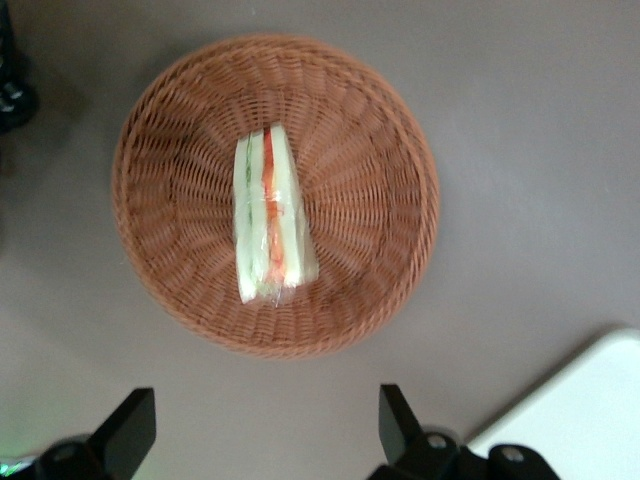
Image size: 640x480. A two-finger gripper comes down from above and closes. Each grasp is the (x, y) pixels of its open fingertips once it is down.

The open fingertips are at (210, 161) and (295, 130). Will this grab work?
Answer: No

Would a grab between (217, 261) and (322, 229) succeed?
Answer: Yes

